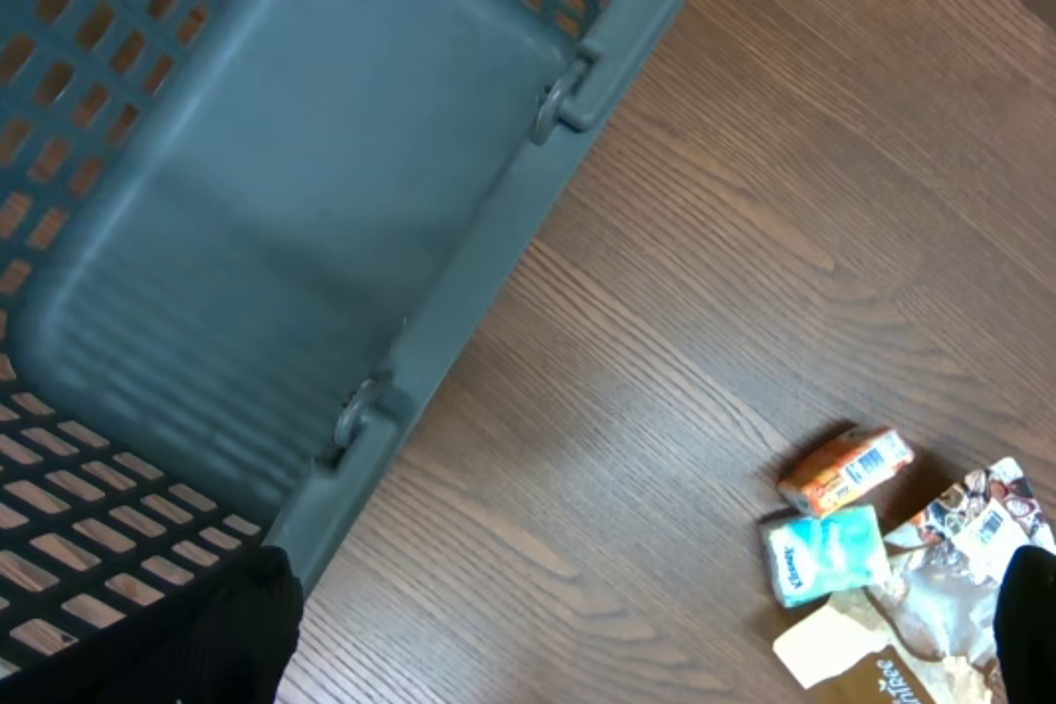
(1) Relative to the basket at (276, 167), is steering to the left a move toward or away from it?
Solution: Toward
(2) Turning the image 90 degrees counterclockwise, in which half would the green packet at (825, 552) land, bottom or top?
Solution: Top
